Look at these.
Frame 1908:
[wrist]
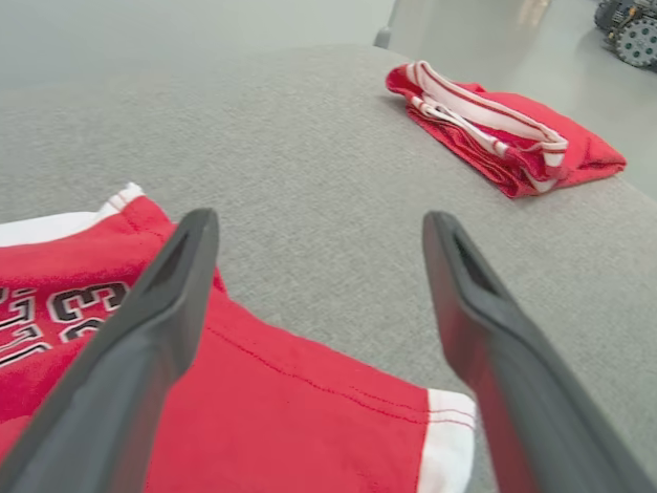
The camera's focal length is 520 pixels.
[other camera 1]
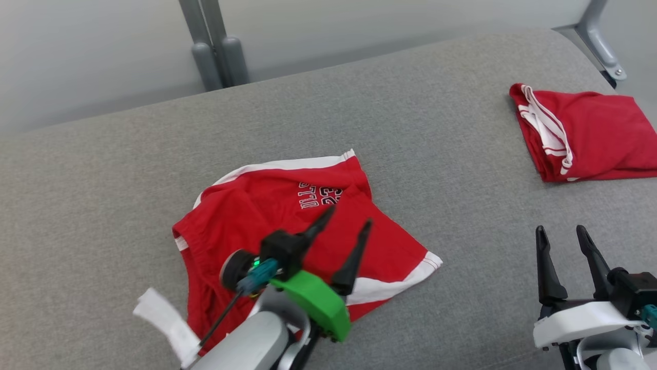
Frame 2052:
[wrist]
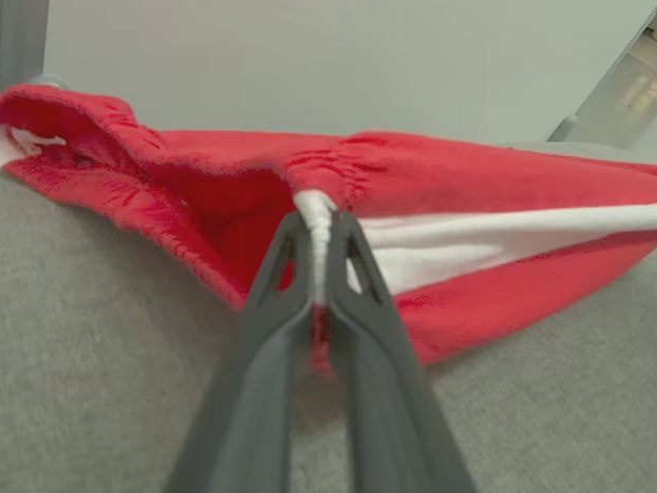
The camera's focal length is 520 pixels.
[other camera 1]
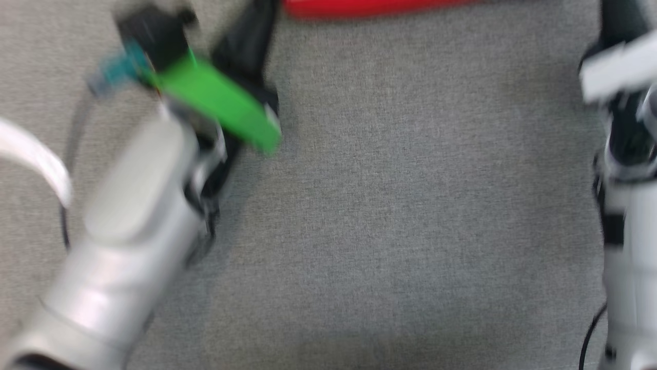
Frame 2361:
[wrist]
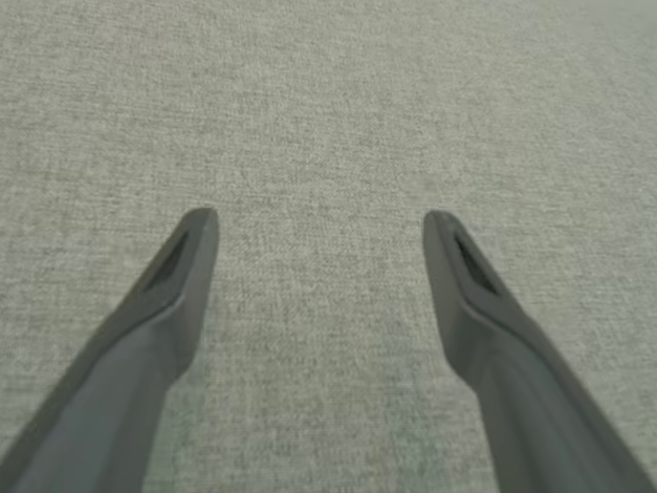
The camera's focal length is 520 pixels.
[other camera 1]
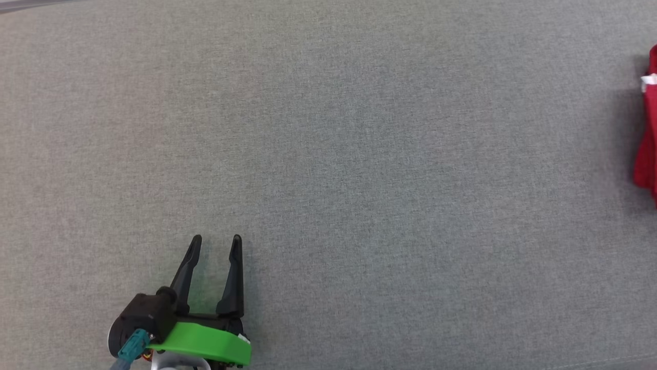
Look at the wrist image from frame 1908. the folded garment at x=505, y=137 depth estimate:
41.0 cm
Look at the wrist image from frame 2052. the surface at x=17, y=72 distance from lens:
42.1 cm
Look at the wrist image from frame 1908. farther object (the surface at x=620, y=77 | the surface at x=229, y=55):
the surface at x=620, y=77
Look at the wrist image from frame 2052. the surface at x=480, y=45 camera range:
71.9 cm
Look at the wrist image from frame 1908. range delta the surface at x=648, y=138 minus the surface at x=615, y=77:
-44.3 cm
